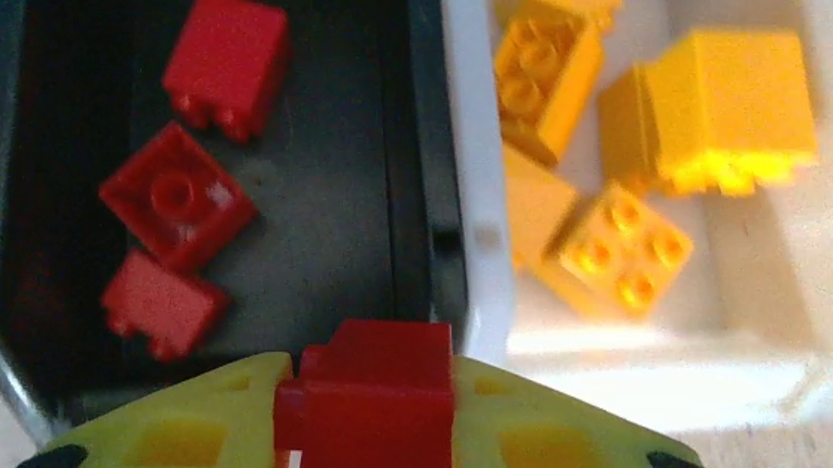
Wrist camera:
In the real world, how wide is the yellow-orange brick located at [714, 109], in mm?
roughly 49 millimetres
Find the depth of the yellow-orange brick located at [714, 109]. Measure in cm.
The depth is 16.3 centimetres.
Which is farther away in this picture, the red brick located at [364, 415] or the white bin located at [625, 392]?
The white bin lies farther out.
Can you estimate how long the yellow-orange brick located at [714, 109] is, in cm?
Looks like 7.1 centimetres.
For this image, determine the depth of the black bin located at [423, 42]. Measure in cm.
That's 15.2 centimetres.
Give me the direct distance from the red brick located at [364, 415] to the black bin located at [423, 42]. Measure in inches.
Close to 4.1 inches.
